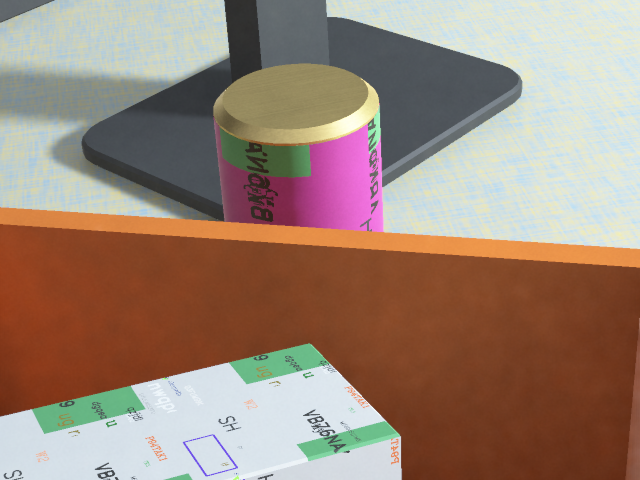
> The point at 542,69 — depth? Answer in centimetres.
82.5 centimetres.
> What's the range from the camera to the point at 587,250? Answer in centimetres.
43.8 centimetres.
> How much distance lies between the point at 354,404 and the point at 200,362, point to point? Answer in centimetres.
11.6 centimetres.
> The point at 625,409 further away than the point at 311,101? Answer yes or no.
No.
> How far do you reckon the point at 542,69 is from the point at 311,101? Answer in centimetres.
32.6 centimetres.
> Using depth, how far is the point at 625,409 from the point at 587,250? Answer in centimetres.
6.0 centimetres.
